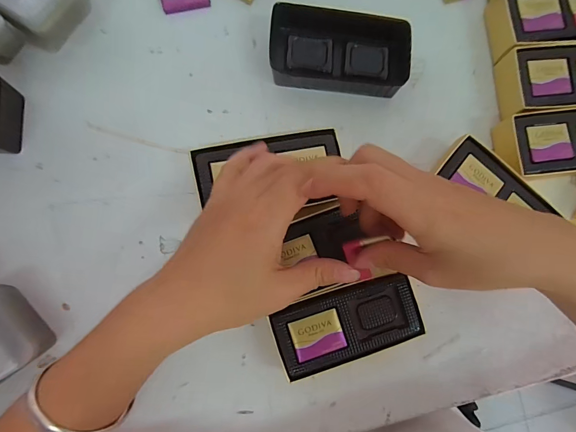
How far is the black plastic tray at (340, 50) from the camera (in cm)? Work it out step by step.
Edges: (268, 43), (411, 59)
Actual size ≈ 12.4 cm
Size in pixels = sqrt((411 - 268)^2 + (59 - 43)^2) = 144 px
Focal length ≈ 340 px
Depth = focal length * actual size / size in pixels = 340 * 12.4 / 144 = 29.3 cm
